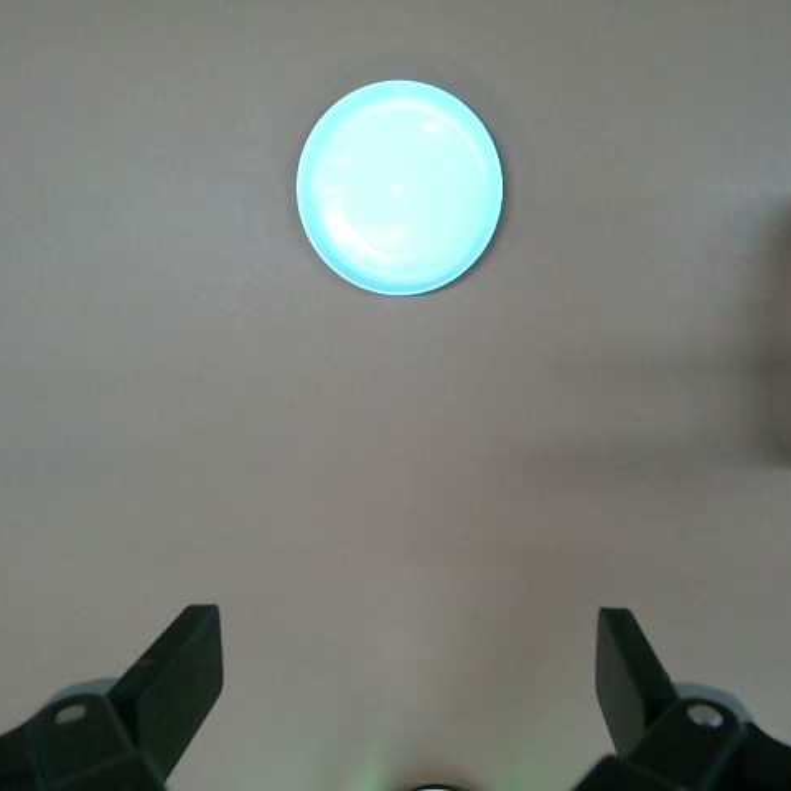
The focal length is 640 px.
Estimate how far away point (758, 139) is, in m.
0.567
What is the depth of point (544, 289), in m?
0.600
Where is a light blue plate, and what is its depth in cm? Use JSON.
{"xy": [401, 168], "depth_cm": 58.0}
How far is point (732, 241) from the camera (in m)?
0.584
